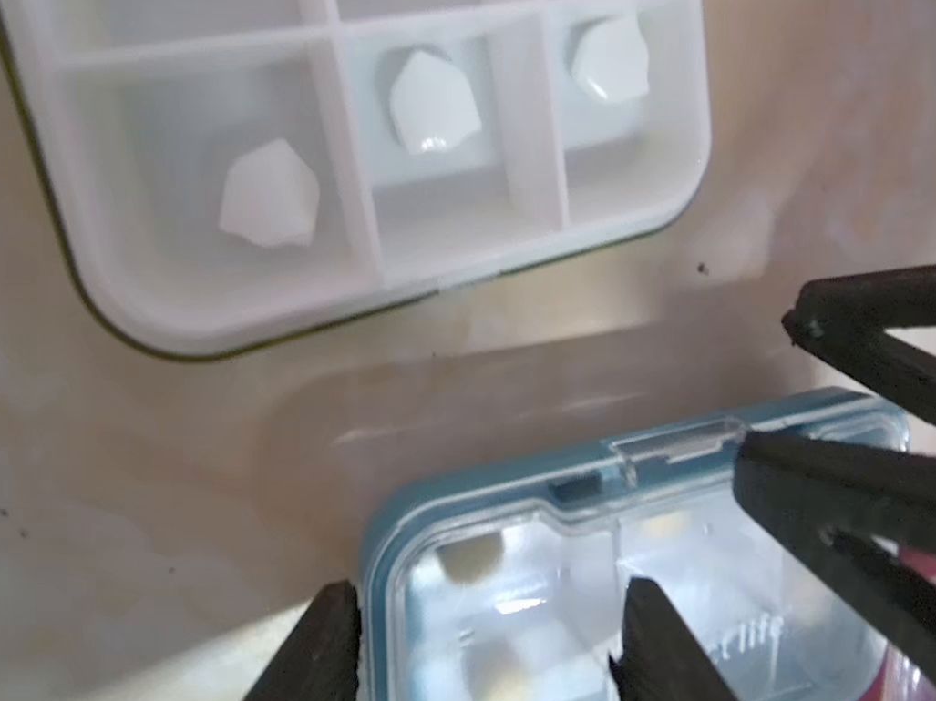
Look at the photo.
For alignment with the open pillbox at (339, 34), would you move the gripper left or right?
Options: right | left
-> left
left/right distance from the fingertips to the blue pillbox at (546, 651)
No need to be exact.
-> right by 13 mm
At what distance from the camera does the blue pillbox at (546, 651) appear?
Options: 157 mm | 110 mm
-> 110 mm
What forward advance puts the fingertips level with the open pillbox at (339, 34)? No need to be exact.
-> 18 mm
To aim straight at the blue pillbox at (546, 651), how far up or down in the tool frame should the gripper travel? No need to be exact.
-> down by 17 mm
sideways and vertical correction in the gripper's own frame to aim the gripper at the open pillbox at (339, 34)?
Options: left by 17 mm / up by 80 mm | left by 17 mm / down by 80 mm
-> left by 17 mm / up by 80 mm
